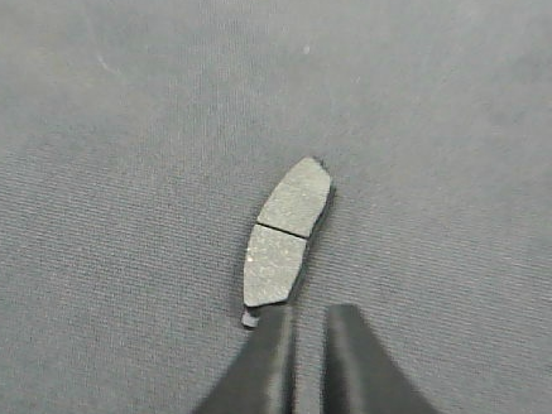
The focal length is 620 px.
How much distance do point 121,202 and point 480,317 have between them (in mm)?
224

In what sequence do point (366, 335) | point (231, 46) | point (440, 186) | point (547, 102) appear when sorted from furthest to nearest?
point (231, 46), point (547, 102), point (440, 186), point (366, 335)

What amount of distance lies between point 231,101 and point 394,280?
16.8 centimetres

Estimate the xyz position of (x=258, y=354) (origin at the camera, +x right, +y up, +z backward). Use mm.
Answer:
(-3, -22, -96)

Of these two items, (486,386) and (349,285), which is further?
(349,285)

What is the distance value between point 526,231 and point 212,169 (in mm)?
198

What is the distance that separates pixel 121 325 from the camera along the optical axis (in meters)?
0.35

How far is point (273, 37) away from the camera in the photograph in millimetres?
460

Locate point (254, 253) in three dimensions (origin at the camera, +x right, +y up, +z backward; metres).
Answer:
(-0.012, -0.027, -0.361)

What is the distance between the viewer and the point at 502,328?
342mm

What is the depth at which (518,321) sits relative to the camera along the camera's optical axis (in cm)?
34.4

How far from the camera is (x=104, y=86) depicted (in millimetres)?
441

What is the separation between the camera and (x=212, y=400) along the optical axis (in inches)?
3.34

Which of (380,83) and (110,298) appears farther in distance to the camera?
(380,83)

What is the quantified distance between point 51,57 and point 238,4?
141 millimetres

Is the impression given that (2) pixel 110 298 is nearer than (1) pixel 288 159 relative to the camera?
Yes

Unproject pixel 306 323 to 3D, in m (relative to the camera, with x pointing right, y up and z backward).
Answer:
(0.017, -0.065, -0.350)

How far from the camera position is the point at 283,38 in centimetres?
45.9

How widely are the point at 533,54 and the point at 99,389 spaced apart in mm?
361

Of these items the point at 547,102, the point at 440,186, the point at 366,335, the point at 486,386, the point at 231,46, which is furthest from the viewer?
the point at 231,46

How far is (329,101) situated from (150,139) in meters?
0.12

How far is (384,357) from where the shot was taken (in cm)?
9.7

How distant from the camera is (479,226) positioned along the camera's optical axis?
374 mm
